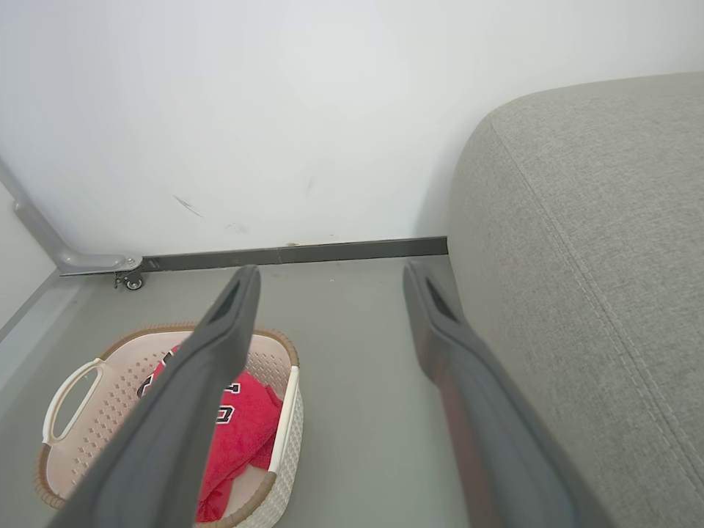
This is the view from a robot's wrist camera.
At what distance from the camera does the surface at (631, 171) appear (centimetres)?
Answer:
29 cm
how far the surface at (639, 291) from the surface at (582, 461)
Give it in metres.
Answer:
0.10 m
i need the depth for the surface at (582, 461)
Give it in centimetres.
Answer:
22 cm
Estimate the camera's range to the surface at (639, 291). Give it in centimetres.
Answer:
22 cm
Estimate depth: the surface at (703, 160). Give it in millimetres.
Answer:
274 mm
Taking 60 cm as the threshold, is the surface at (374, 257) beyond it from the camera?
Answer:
Yes
